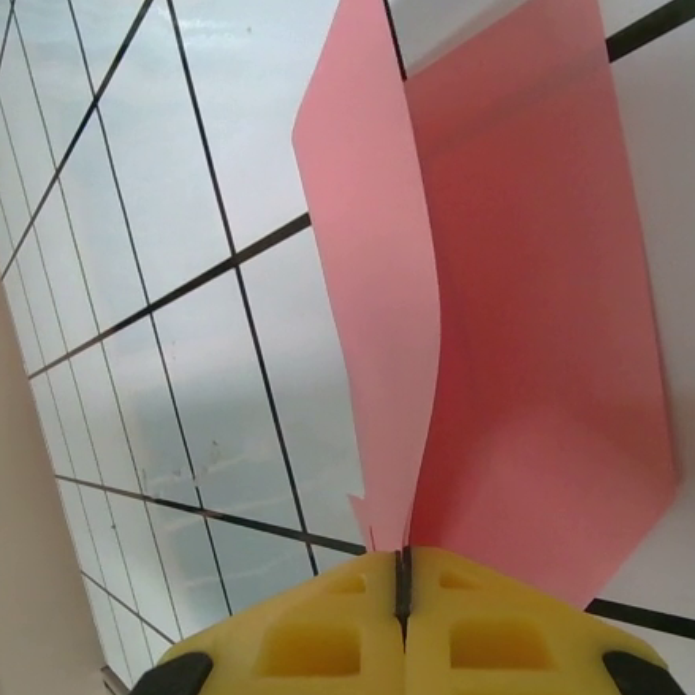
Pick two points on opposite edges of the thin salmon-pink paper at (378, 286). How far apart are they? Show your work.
Actual span ≈ 12.0 cm
Opposite edges: (334, 17), (413, 495)
Span in the image = √((413 − 334)² + (495 − 17)²) = 484 px
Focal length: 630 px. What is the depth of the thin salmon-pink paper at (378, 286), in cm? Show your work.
Distance = focal length × actual span ÷ span in the image = 630 × 12.0 ÷ 484 = 15.6 cm
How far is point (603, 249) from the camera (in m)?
0.108
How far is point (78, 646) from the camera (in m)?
0.646
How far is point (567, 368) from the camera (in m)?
0.119
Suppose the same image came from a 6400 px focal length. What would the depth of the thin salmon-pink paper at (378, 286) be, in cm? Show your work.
Distance = focal length × actual span ÷ span in the image = 6400 × 12.0 ÷ 484 = 158.7 cm
